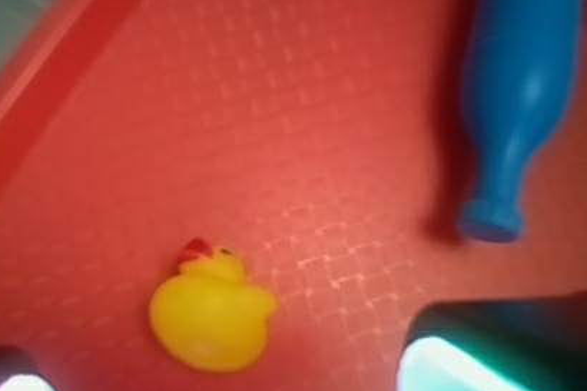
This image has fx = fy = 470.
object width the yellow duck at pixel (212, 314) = 3.1 cm.
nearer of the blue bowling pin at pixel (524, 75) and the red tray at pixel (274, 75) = The blue bowling pin.
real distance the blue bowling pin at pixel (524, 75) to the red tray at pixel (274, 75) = 7.5 cm.
